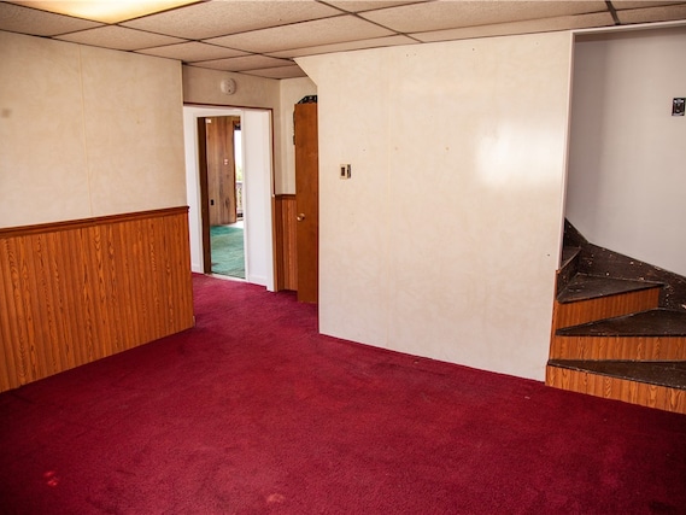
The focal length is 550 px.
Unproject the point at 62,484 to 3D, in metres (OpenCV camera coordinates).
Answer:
(-1.39, 1.13, 2.77)

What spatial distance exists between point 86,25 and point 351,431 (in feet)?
9.77

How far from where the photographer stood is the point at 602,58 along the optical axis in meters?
4.22

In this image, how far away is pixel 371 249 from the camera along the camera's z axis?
4.57 meters

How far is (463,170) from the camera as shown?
403 centimetres

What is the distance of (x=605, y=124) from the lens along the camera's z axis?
14.0ft

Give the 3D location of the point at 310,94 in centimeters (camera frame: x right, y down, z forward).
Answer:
(-35, -174, 591)

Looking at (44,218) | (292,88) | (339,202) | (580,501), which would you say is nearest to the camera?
(580,501)

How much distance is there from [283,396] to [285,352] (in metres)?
0.83

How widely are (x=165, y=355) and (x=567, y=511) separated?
3.17 metres

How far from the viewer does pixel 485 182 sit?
3950 millimetres

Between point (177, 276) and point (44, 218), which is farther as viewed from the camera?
point (177, 276)

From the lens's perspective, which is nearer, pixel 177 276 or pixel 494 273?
pixel 494 273

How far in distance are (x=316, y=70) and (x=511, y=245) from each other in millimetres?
2148

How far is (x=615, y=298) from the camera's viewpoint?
13.3ft

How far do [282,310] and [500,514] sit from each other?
11.7ft

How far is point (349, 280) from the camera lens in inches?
187

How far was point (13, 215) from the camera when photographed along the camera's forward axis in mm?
3769

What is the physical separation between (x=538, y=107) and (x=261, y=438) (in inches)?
108

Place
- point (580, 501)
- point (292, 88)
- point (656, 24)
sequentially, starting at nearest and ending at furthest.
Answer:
point (580, 501), point (656, 24), point (292, 88)

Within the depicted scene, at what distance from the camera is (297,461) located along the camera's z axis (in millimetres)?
2949

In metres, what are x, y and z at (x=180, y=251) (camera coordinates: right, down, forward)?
(-1.45, -0.05, 4.96)

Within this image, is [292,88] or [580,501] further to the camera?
[292,88]
